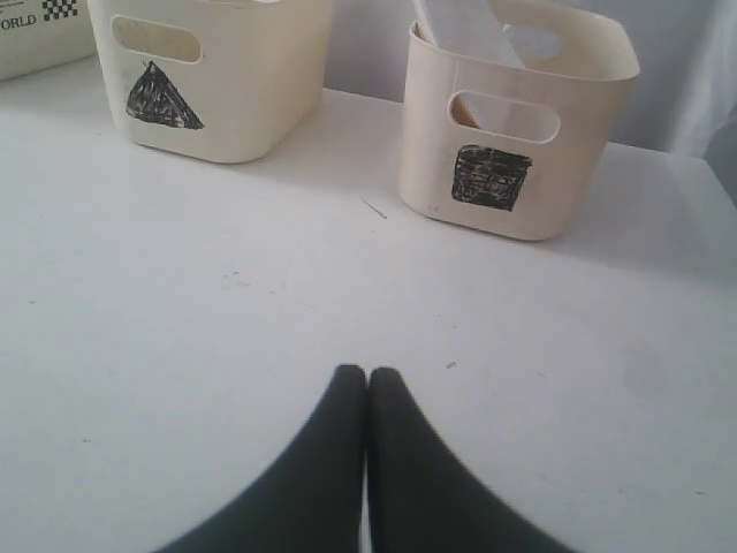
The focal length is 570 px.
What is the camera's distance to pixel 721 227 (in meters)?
0.533

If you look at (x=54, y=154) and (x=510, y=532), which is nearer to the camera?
(x=510, y=532)

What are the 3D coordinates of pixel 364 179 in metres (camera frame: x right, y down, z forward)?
(-0.003, -0.071, 0.547)

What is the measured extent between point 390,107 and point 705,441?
0.506m

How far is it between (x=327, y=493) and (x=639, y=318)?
0.397m

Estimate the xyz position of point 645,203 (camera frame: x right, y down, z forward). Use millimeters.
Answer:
(274, -48, 562)

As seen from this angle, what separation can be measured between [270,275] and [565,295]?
0.719 feet

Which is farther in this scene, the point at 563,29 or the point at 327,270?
the point at 563,29

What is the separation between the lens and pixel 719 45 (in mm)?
683

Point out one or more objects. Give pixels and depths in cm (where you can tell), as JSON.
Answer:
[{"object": "triangle bin", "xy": [255, 81], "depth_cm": 49.2}, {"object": "white plate", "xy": [461, 28]}, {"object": "square bin", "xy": [576, 151], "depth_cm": 40.5}]

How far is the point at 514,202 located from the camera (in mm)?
449

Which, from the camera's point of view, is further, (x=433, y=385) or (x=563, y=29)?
(x=563, y=29)

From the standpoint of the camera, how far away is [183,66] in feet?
1.536

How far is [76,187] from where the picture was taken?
1.578ft

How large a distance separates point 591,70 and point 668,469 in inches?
15.23

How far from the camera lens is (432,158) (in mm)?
446

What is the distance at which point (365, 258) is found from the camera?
435 mm

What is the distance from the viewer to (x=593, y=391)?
1.139 feet
